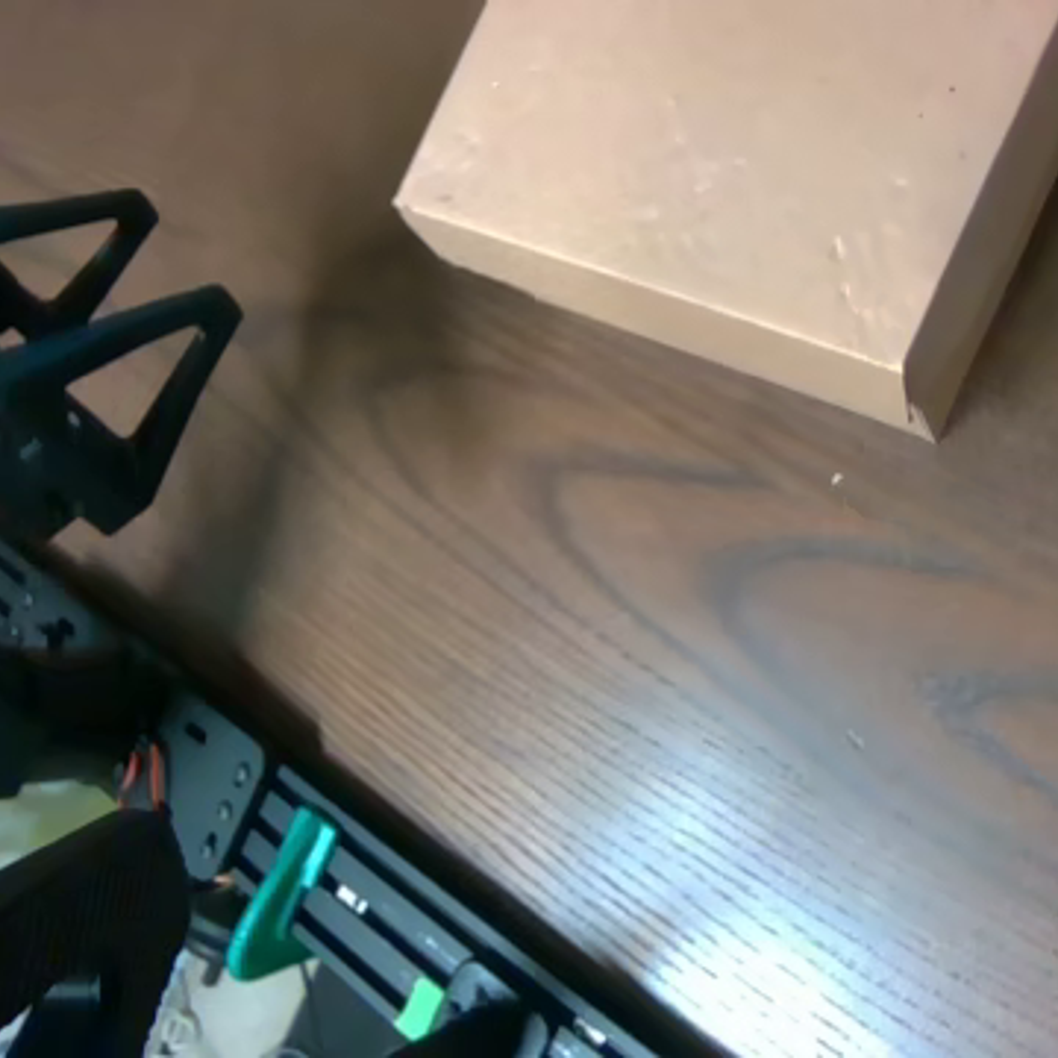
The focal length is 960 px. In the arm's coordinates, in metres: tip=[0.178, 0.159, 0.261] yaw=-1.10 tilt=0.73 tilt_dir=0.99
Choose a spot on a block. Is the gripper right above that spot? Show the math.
Block: at (742, 171)
Spot straight below the gripper: (934, 758)
Error right in the picture ≈ -0.035 m
Error up in the picture ≈ 0.177 m
Picture right, in the arm's axes = (cos(yaw), sin(yaw)) = (cos(-1.10), sin(-1.10)) = (0.454, -0.891)
Picture up, in the arm's axes = (-sin(yaw), cos(yaw)) = (0.891, 0.454)
Move = error right · picture right + error up · picture up = -0.035 · (0.454, -0.891) + 0.177 · (0.891, 0.454) = (0.142, 0.112) m
Target = tip + move = (0.178, 0.159) + (0.142, 0.112) = (0.320, 0.271) m
Distance to move = √(0.142² + 0.112²) = 0.181 m
Lined up (within 0.02 m)? 0.181 ≥ 0.02, so no
